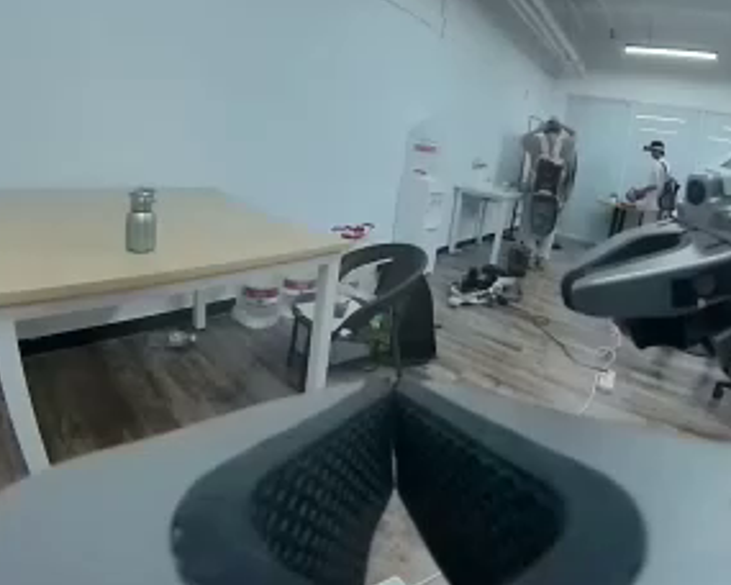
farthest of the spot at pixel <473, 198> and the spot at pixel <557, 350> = spot at pixel <473, 198>
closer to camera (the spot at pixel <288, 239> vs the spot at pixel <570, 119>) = spot at pixel <288, 239>
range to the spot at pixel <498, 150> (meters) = 4.49
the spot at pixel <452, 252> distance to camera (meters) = 4.32
